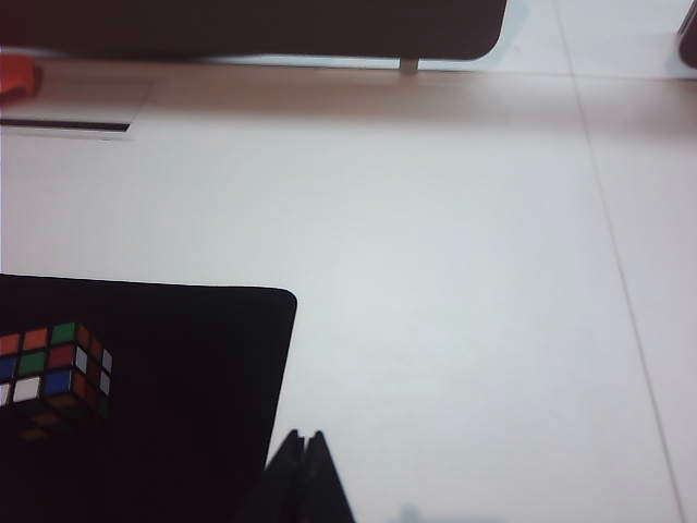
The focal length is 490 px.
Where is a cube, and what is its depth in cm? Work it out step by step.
Pixel: (54, 365)
Endpoints: (56, 325), (56, 434)
Size in pixels = 434 - 325 = 109 px
Actual size ≈ 8.0 cm
Depth = focal length × actual size / size in pixels = 490 × 8.0 / 109 = 36.0 cm
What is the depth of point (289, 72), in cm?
64.4
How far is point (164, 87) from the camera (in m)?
0.63
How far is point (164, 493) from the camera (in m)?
0.34
